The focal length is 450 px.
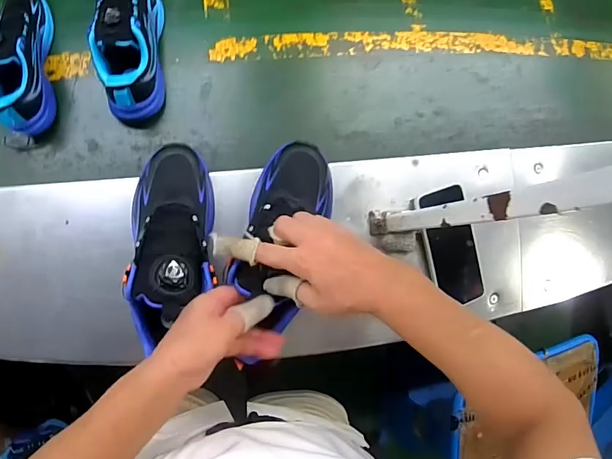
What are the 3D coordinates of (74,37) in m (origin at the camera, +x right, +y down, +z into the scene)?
(-0.324, -0.273, 0.542)

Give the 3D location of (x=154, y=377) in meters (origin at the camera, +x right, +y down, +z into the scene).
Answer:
(-0.112, 0.118, 0.326)

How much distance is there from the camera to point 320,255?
15.44 inches

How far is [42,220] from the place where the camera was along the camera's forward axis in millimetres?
509

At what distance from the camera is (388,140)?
0.604m

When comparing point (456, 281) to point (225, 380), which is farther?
point (456, 281)

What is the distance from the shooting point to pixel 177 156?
1.613 feet

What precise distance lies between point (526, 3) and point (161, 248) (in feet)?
2.386

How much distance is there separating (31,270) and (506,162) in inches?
26.41

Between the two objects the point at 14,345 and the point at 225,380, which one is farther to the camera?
the point at 14,345

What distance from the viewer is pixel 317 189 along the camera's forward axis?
50.9cm

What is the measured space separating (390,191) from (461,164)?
4.55 inches

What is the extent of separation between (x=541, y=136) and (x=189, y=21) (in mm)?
573

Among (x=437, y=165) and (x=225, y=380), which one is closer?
(x=225, y=380)

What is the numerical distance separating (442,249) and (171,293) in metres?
0.352

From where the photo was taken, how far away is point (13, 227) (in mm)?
501

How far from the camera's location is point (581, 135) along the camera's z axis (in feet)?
2.200

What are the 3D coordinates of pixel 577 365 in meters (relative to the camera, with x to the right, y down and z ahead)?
(0.583, 0.297, 0.793)

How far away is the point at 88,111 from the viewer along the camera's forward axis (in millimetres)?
541

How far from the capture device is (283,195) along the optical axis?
0.488 m

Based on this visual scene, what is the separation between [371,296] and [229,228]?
0.236 metres
